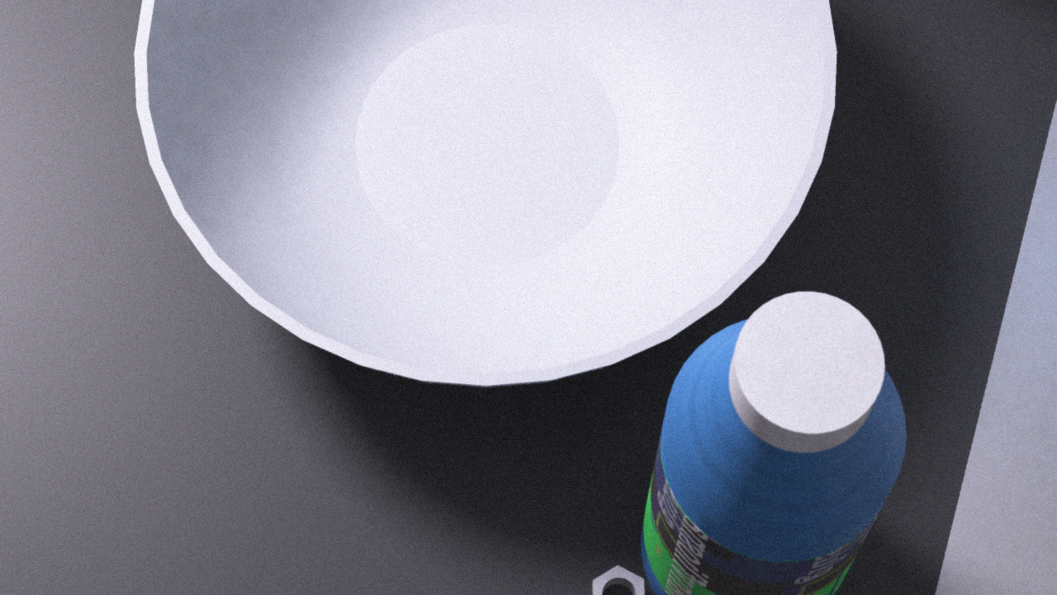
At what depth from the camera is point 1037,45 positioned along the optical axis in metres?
0.664

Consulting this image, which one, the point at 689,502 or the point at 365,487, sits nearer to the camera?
the point at 689,502

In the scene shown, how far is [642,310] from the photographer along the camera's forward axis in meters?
0.607

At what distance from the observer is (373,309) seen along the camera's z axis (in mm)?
617

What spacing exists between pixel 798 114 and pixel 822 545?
13.5cm

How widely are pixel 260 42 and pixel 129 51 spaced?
0.145ft

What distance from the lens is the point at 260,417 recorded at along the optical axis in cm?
62.4

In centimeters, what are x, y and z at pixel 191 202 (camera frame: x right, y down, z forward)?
(-8.3, -2.3, 59.1)

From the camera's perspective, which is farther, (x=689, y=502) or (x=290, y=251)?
(x=290, y=251)

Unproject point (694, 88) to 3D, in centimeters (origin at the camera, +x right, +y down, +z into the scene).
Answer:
(4.5, -5.6, 64.4)

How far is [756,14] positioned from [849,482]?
170 mm

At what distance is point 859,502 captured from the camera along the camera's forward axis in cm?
50.8

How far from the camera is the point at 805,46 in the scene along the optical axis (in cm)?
60.9

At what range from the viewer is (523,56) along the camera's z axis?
0.657 meters

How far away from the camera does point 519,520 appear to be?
2.017 ft

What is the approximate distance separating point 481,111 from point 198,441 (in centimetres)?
11.7

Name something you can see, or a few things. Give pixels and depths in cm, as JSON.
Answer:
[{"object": "bottle", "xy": [774, 454], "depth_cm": 49.2}]

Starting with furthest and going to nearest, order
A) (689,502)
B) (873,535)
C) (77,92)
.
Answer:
1. (77,92)
2. (873,535)
3. (689,502)
